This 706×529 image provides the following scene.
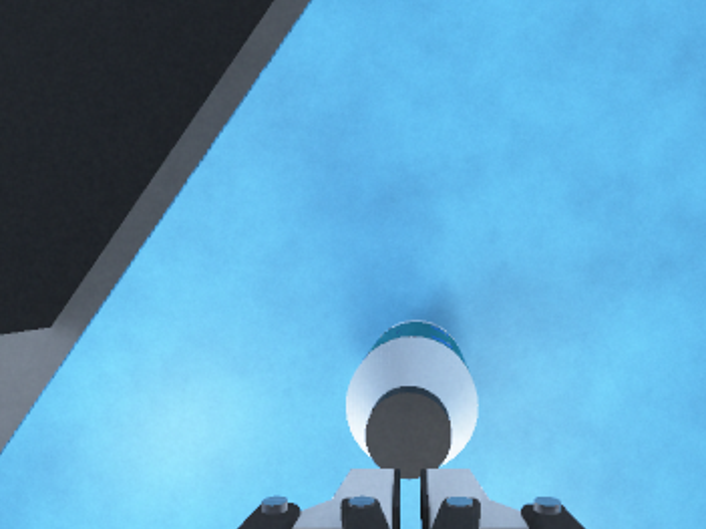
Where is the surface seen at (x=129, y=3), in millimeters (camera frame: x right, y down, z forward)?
(-269, -316, 792)

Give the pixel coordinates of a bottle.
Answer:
[413, 413]

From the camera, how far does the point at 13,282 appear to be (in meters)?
0.95

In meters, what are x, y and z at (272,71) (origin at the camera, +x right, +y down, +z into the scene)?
(-0.047, -0.114, 0.380)

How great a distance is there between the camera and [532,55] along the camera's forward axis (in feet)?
1.19

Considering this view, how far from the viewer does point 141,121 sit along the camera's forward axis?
3.217 ft

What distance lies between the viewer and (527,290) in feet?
1.18

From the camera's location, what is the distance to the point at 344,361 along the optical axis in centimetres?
37.3

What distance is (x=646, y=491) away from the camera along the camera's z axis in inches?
13.81

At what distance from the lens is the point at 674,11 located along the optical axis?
0.35 metres

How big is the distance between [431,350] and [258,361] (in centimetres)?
15.4

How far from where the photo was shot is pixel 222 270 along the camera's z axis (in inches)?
15.04
